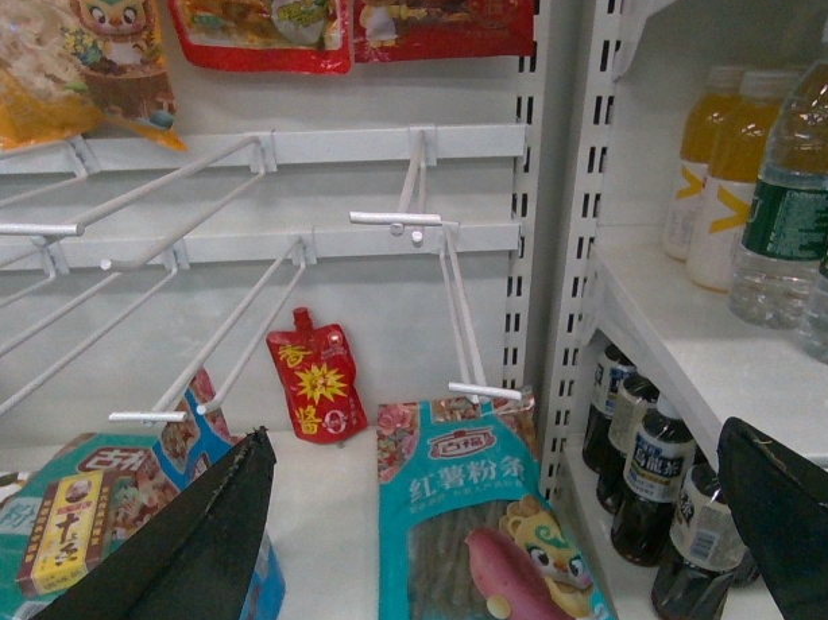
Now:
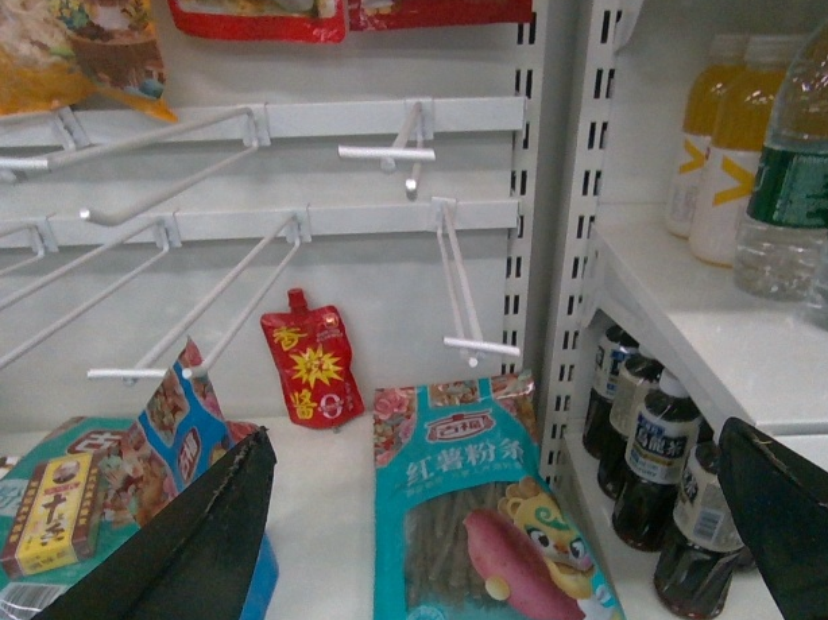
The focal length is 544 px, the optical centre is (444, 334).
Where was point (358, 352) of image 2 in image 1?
[361, 368]
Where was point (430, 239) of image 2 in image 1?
[433, 260]
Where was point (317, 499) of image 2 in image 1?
[322, 515]
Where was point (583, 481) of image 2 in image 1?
[582, 494]
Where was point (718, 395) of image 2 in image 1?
[711, 424]
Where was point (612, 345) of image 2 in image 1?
[611, 363]
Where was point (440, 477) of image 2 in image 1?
[442, 495]
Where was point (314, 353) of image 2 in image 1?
[319, 370]
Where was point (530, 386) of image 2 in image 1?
[531, 401]
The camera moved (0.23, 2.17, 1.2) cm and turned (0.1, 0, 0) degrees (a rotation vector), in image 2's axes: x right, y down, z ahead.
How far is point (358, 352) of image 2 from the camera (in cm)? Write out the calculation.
Same point in image 1: (361, 368)
Lens distortion: small
Corrected for the turn = (361, 368) rotated by (-0.1, 0, 0) degrees = (361, 369)
Parallax in y = 369 - 352 = 17 px
Pixels from centre = 369 - 334 = 35 px
Depth = (focal length * move down - pixels from centre * move ahead) / parallax = (544 * 2.17 - 35 * 1.2) / 17 = (1180.48 - 42) / 17 = 1138.48 / 17 = 67.0 cm
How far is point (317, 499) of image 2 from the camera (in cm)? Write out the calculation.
Same point in image 1: (322, 515)
Lens distortion: small
Corrected for the turn = (322, 515) rotated by (-0.1, 0, 0) degrees = (322, 516)
Parallax in y = 516 - 499 = 17 px
Pixels from centre = 516 - 334 = 182 px
Depth = (focal length * move down - pixels from centre * move ahead) / parallax = (544 * 2.17 - 182 * 1.2) / 17 = (1180.48 - 218.4) / 17 = 962.08 / 17 = 56.6 cm
